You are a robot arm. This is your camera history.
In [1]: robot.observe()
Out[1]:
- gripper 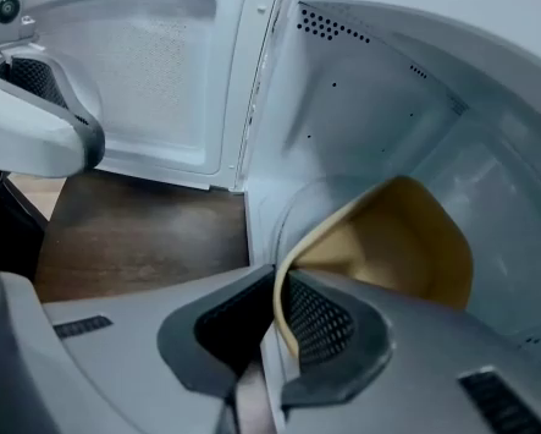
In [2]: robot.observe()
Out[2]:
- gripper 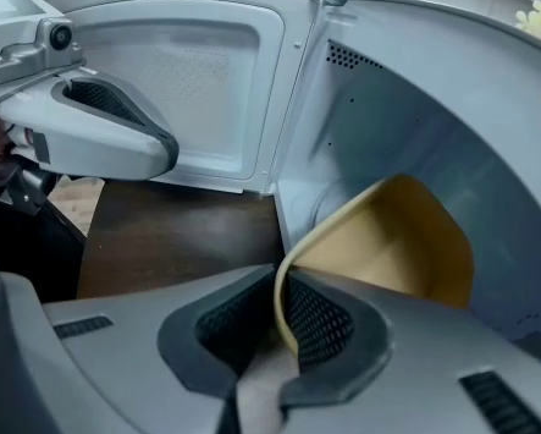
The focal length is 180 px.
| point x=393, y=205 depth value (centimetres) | 15.8 |
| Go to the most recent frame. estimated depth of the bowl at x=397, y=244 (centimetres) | 15.4 |
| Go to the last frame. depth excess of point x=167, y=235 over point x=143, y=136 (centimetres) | 14.3 |
